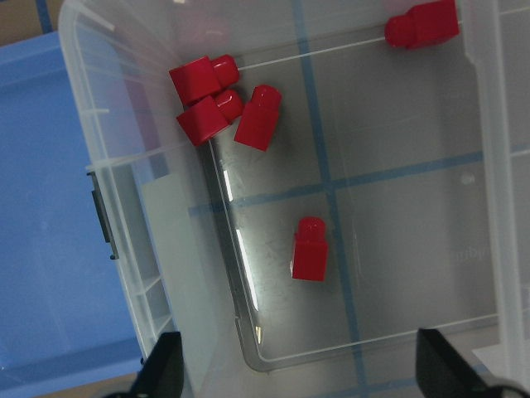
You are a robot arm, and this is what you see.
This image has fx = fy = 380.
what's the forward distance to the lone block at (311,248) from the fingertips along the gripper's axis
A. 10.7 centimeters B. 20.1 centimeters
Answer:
B.
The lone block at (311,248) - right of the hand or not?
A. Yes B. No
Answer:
A.
